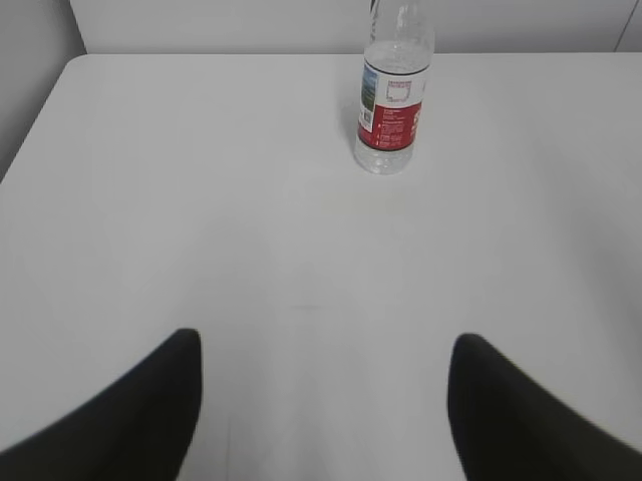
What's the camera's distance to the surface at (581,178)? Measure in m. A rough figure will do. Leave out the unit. 0.50
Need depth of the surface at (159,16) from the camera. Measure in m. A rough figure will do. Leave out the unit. 0.67
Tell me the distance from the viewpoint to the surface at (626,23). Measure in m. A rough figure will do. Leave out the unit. 0.71
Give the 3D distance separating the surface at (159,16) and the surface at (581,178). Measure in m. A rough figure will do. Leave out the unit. 0.56
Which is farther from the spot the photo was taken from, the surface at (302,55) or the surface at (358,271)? surface at (302,55)
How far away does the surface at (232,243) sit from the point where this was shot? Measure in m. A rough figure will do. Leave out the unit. 0.43
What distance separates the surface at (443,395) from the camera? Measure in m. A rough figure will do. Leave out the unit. 0.34
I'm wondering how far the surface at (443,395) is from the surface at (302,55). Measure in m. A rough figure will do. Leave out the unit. 0.50
